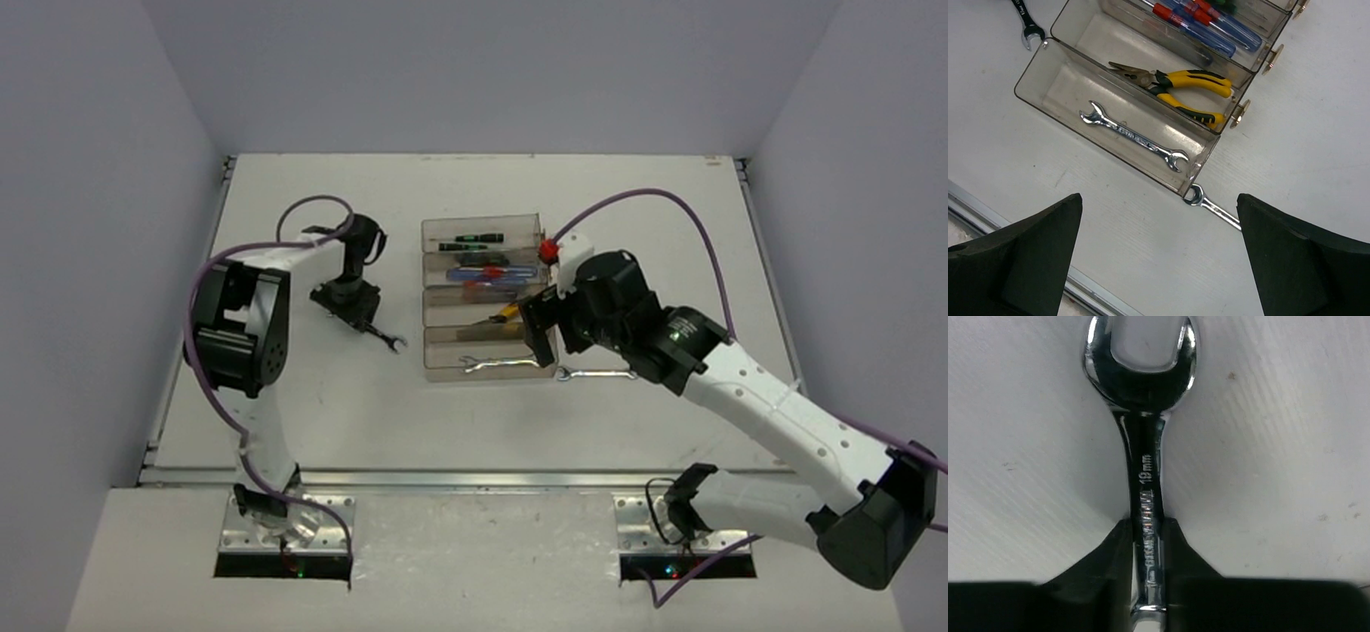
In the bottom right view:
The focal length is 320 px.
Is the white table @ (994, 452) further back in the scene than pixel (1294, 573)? no
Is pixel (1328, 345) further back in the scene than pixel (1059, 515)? no
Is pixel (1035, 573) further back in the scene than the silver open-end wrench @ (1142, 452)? yes
